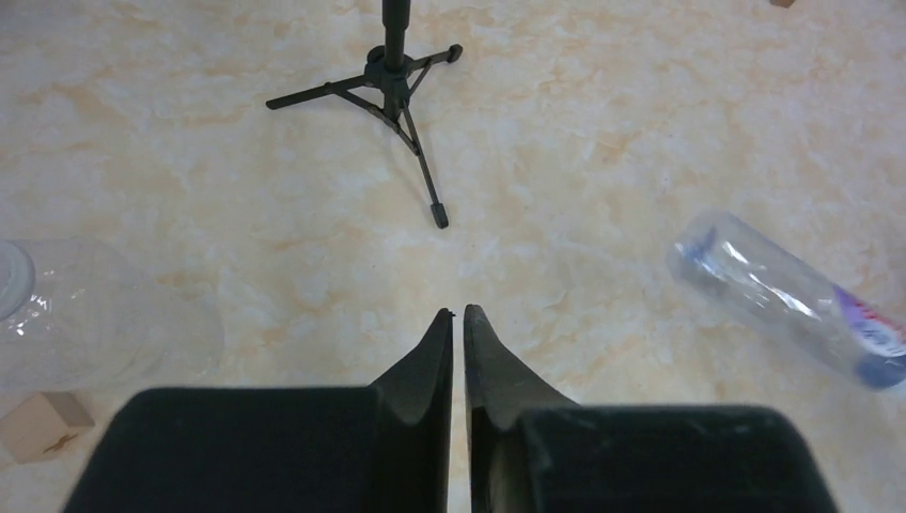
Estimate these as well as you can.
Printed on a clear overhead transparency and flipped over, which side of the bottle at 867,342 would the white cap at 17,266 show up on, right or left?
[A] right [B] left
-> A
If every pixel's y is replaced by the image height minus y, which side of the white cap at 17,266 does the bottle at 867,342 land on, left or right?
[A] right [B] left
-> A
Considering only the white cap at 17,266 and the bottle at 867,342, is the white cap at 17,266 in the background or the foreground?
[A] the background [B] the foreground
-> B
Adding atmospheric haze in post, where far objects fade toward gray, which of the bottle at 867,342 or the white cap at 17,266 would keep more of its original color?
[A] the white cap [B] the bottle
-> A
